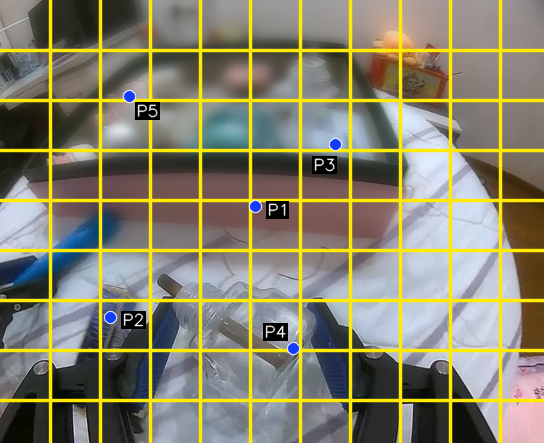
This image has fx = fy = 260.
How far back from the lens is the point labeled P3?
Maybe 13.8 cm.
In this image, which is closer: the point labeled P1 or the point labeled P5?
The point labeled P1, I think.
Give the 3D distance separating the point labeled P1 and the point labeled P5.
Somewhere around 16.7 cm.
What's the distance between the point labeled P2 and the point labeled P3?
Estimated: 14.5 cm.
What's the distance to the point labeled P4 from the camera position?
About 8.9 cm from the camera.
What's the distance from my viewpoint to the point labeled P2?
I'd say 9.6 cm.
